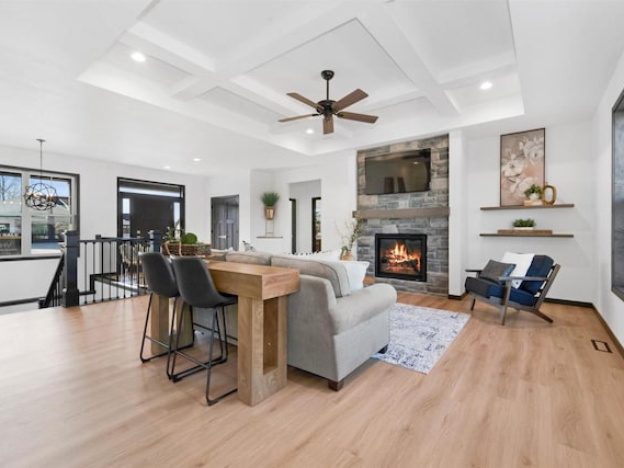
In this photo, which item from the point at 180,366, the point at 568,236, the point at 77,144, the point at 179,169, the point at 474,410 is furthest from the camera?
the point at 179,169

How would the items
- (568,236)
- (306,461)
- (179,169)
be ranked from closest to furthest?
(306,461) → (568,236) → (179,169)

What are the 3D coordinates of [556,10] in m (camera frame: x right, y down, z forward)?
(1.75, -1.60, 2.27)

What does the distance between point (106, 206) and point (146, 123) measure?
11.9 feet

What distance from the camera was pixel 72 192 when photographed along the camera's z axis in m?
7.01

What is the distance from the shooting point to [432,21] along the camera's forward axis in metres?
2.87

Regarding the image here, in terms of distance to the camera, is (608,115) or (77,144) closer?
(608,115)

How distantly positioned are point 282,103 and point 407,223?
9.55ft

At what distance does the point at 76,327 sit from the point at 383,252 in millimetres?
4709

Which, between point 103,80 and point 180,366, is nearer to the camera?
point 180,366

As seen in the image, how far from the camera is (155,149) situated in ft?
20.5

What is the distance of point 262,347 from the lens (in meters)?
2.20

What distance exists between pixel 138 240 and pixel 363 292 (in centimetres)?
462

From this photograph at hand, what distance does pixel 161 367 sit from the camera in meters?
2.70

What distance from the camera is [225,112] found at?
498 centimetres

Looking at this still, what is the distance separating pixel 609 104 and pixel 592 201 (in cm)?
162

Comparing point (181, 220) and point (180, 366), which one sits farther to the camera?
point (181, 220)

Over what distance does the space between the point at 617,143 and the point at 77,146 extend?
7.95 metres

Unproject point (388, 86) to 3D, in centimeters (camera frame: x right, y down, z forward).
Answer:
(101, -194, 420)

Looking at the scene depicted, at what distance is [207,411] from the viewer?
2.05 m

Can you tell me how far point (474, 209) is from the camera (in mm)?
5454

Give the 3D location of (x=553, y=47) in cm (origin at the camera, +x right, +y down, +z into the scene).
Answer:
(207, -160, 272)

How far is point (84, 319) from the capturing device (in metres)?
4.05
